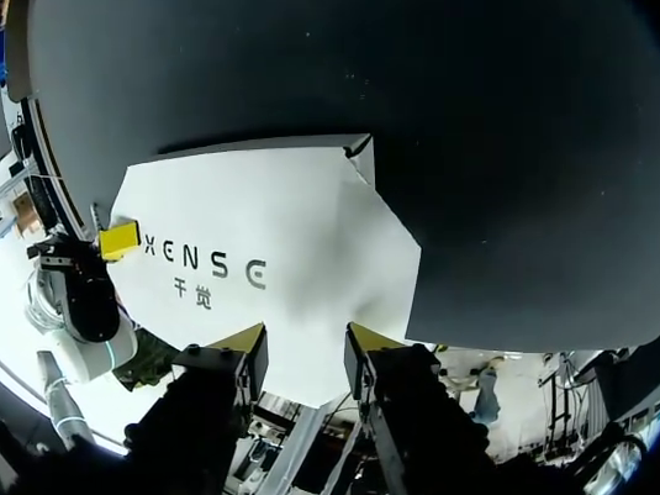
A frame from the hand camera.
Query: Which of the two, point (221,104) or point (468,88), is further from the camera?
Result: point (221,104)
Query: Which of the two, point (194,114) or point (487,173), is further from the camera?
Result: point (194,114)
Query: Which of the two, point (290,424) or point (332,37), is further from the camera?
Result: point (290,424)
Query: Say whether point (313,146) is located less than 0.2 m from the camera that shot this. Return a boolean.
Result: true
Query: How far off is point (194,114) from point (221,104), in meters? Roughly is fine.
Result: 0.03 m
